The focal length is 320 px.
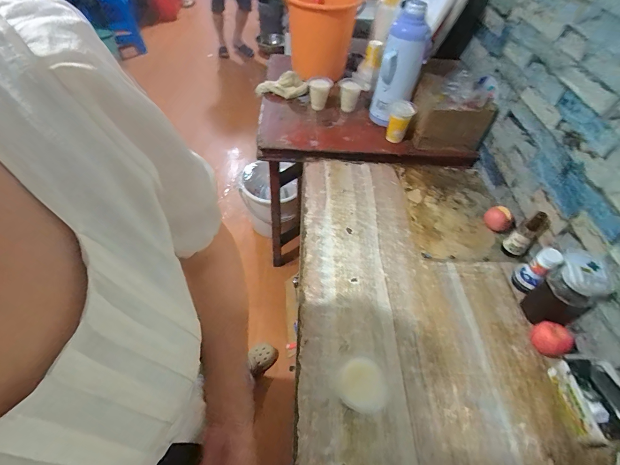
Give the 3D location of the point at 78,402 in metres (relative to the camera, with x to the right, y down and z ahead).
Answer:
(-0.140, 0.103, 0.192)

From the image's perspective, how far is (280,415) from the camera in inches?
48.18

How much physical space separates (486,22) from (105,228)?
1.283m

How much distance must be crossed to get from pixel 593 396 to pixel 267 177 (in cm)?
130.9

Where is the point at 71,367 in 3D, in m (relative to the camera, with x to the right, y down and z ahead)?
(-0.142, 0.080, 0.189)

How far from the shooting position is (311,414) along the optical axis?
567 mm

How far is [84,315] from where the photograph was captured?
196 millimetres

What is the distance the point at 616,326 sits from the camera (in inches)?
22.93

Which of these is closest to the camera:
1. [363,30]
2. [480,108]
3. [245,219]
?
[480,108]

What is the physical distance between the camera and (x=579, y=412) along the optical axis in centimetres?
55.2

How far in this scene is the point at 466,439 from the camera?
1.811ft

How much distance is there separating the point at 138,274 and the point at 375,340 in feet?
1.709

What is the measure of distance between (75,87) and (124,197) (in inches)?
2.73

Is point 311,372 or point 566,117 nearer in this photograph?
point 311,372

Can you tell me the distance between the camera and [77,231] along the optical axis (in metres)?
0.195

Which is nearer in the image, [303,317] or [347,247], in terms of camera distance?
[303,317]

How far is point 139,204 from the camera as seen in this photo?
225 mm

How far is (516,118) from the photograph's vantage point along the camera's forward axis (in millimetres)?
869

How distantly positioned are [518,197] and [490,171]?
0.516ft

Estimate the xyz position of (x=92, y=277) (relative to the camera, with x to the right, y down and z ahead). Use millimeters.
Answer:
(-137, 28, 200)

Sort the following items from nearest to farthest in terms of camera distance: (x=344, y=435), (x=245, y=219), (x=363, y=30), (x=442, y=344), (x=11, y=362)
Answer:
(x=11, y=362) < (x=344, y=435) < (x=442, y=344) < (x=363, y=30) < (x=245, y=219)

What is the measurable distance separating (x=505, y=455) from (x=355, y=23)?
1502 millimetres

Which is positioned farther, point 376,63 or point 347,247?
point 376,63
